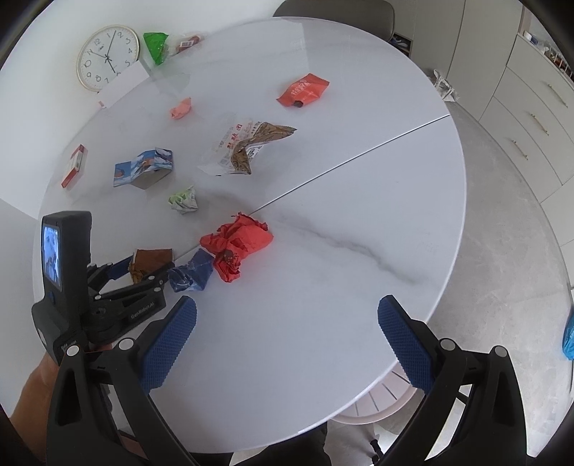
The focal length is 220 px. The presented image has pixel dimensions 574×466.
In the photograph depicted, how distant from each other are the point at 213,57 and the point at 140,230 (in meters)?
0.496

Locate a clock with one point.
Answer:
[107, 57]

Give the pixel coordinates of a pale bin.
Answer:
(377, 398)

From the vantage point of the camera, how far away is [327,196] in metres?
0.238

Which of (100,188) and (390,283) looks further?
(100,188)

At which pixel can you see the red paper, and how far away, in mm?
(236, 247), 198 mm

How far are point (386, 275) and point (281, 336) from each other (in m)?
0.119

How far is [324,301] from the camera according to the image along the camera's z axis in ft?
0.672

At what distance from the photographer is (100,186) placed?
0.333 m

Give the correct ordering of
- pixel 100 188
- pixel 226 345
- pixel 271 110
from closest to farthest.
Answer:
pixel 226 345 < pixel 271 110 < pixel 100 188

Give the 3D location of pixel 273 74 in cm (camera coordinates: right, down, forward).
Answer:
(-2.4, -30.6, 33.9)

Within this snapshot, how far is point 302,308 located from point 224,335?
0.086m

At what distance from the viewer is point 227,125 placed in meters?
0.305

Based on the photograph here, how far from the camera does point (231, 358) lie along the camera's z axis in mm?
199

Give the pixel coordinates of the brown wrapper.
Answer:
(149, 261)

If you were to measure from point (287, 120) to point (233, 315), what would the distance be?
26.4cm

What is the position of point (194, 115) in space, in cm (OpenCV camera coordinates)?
(-16.7, -21.8, 33.4)

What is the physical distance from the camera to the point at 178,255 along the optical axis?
0.247 metres

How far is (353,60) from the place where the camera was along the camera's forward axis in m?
0.328

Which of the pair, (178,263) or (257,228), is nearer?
(257,228)

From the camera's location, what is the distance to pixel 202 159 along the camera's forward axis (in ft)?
0.878
